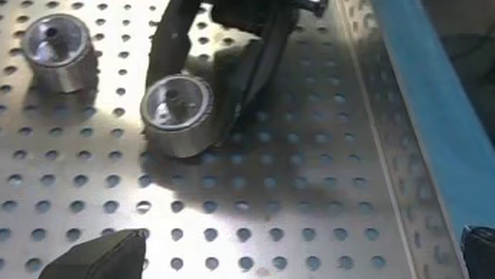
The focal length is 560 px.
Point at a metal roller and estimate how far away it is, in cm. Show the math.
Position in the image: (59, 51)
Endpoints: (53, 14), (64, 91)
Span in the image = √((64 − 53)² + (91 − 14)²) = 78 px
Real span ≈ 4.0 cm
Depth = focal length × real span ÷ span in the image = 560 × 4.0 ÷ 78 = 28.7 cm
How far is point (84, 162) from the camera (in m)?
0.265
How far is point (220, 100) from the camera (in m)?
0.300
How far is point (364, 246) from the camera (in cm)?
24.8
